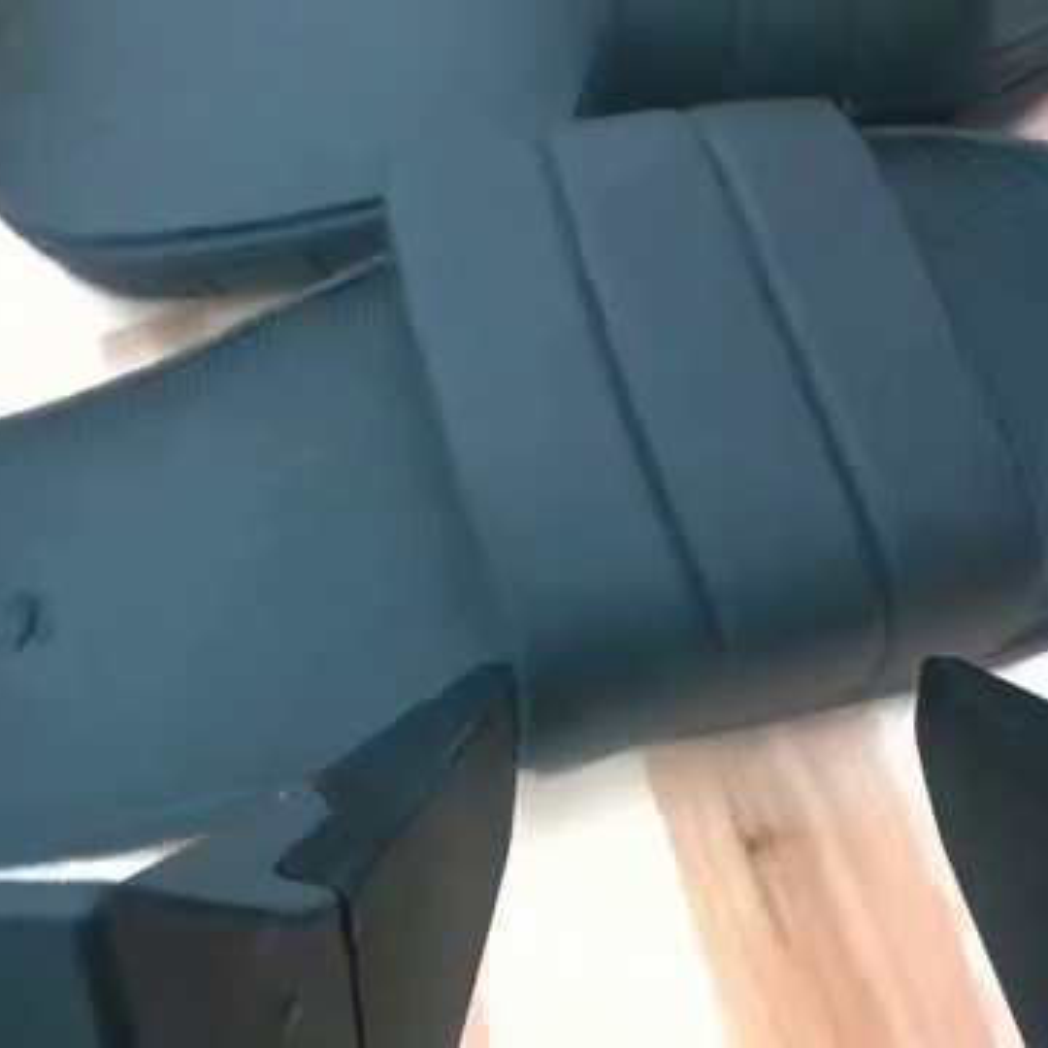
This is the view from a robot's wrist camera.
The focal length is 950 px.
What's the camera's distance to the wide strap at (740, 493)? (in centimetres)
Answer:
About 10.9cm.
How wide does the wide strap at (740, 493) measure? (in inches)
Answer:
Just about 2.5in.
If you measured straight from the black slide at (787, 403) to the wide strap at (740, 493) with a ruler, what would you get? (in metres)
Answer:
Best guess: 0.013m.
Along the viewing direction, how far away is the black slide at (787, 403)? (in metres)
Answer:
Looks like 0.113m.
